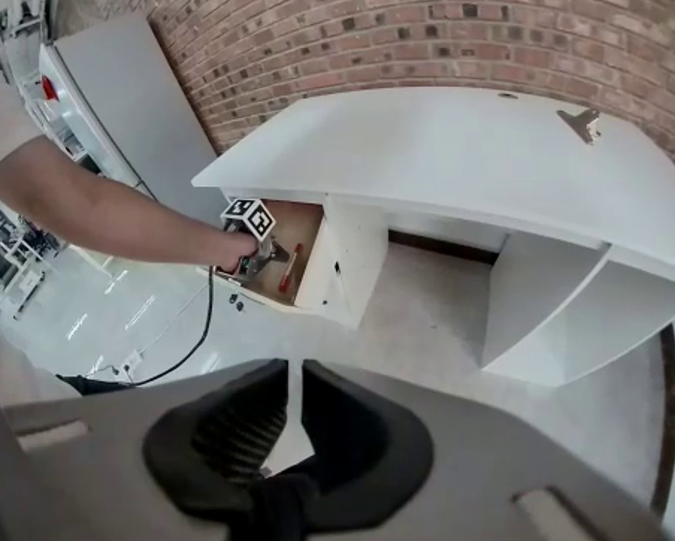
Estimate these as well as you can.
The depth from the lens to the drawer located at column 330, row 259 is five hundred forty-nine millimetres.
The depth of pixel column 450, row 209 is two hundred eighty millimetres.
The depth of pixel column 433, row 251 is one thousand one hundred thirty-seven millimetres.
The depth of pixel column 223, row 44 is six hundred thirty-one millimetres.
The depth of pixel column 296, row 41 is five hundred eighty-six millimetres.
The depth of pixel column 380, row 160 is three hundred sixty-four millimetres.
